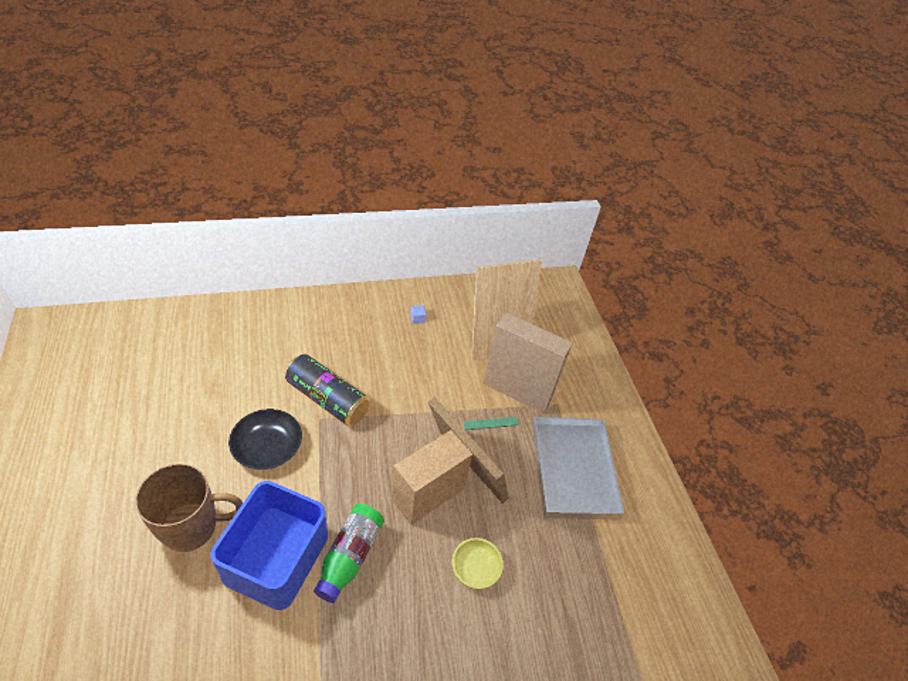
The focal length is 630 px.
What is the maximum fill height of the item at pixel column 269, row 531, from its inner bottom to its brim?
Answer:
0.069m
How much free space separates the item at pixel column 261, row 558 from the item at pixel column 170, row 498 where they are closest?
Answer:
0.006m
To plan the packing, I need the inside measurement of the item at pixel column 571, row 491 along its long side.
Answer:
0.154m
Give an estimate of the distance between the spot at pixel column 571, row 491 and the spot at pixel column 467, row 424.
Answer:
0.185m
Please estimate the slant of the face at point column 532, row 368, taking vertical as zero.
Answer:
0°
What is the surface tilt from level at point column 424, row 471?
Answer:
0°
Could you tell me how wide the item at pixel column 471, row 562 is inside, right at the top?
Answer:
0.061m
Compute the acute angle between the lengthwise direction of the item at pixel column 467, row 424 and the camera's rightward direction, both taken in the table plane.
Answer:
10°
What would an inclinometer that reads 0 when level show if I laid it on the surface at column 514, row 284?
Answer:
76°
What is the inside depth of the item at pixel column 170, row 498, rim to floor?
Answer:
0.092m
